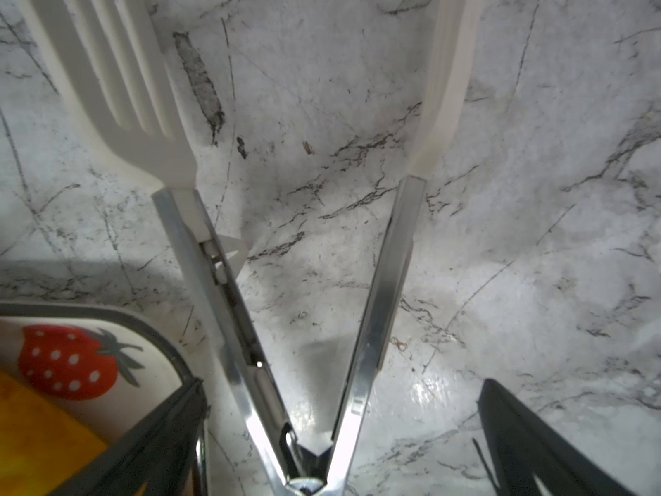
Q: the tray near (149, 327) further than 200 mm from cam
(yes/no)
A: no
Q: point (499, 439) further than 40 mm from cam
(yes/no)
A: yes
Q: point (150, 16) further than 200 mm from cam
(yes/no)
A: no
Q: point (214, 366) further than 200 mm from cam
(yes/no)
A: no
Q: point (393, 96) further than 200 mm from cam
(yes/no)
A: no
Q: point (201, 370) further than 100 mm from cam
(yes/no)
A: yes
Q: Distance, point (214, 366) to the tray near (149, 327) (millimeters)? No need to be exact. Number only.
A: 38
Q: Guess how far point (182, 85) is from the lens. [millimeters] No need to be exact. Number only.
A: 126
